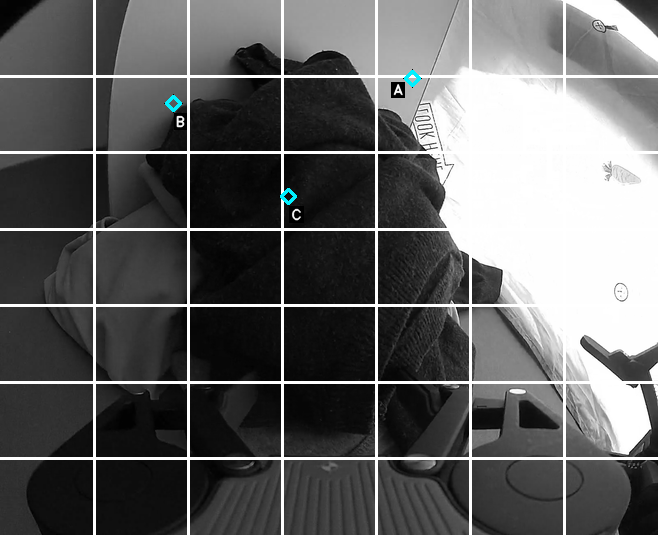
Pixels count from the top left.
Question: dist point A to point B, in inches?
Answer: ~11.9 inches

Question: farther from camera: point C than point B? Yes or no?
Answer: No

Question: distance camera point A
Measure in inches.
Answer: ~12.5 inches

